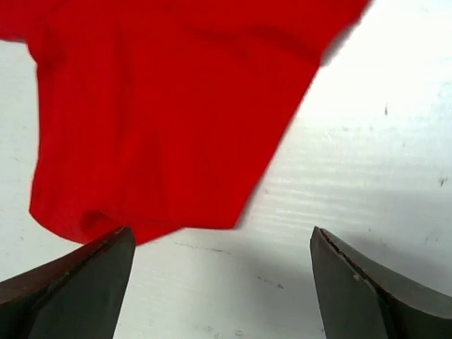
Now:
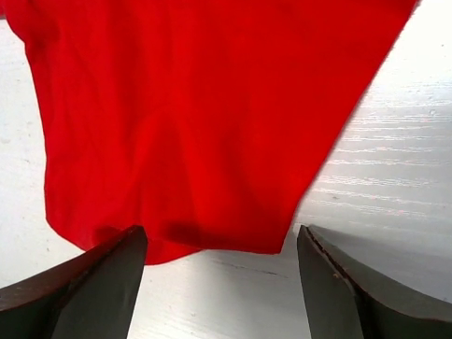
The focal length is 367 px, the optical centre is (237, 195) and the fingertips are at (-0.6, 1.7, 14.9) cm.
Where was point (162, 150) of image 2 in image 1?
[142, 154]
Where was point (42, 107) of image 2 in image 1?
[42, 116]
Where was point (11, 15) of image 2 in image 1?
[30, 41]
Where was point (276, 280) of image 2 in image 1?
[221, 256]
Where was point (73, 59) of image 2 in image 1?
[76, 80]
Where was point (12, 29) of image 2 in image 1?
[29, 52]
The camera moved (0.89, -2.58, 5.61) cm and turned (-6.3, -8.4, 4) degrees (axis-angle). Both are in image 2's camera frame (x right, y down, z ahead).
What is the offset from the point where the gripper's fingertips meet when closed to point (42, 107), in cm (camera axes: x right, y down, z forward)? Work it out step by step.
Match in image 1: (42, 116)
Lens distortion: small
With the camera's turn undone = (42, 116) rotated by (6.3, 8.4, -4) degrees = (96, 91)
Parallax in x = 96 − 42 = 54 px
Pixels from centre = 96 − 237 = -141 px
Depth = (focal length × move right − pixels from centre × move ahead) ÷ parallax = (367 × 0.89 − (-141) × 5.61) ÷ 54 = (326.63 − (-791.01)) ÷ 54 = 1117.64 ÷ 54 = 20.7 cm
Right of the camera = (x − centre x) × depth ÷ focal length = (42 − 237) × 20.7 ÷ 367 = -11.0 cm
Down from the camera = (y − centre y) × depth ÷ focal length = (107 − 195) × 20.7 ÷ 367 = -5.0 cm
From the fingertips = (right, down, depth) − fingertips = (-11.0, -5.0, 20.7) − (-0.6, 1.7, 14.9) = (-10.4, -6.7, 5.8) cm
Is that point where the fingertips would close? no
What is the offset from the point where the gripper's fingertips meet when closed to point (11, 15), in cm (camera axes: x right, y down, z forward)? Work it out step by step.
Match in image 1: (30, 41)
Lens distortion: small
With the camera's turn undone = (30, 41) rotated by (6.3, 8.4, -4) degrees = (77, 17)
Parallax in x = 77 − 11 = 66 px
Pixels from centre = 77 − 237 = -160 px
Depth = (focal length × move right − pixels from centre × move ahead) ÷ parallax = (367 × 0.89 − (-160) × 5.61) ÷ 66 = (326.63 − (-897.6)) ÷ 66 = 1224.23 ÷ 66 = 18.5 cm
Right of the camera ≈ -11.6 cm
Down from the camera ≈ -9.2 cm
From the fingertips = (right, down, depth) − fingertips = (-11.6, -9.2, 18.5) − (-0.6, 1.7, 14.9) = (-11.0, -10.9, 3.6) cm
Is that point where the fingertips would close? no
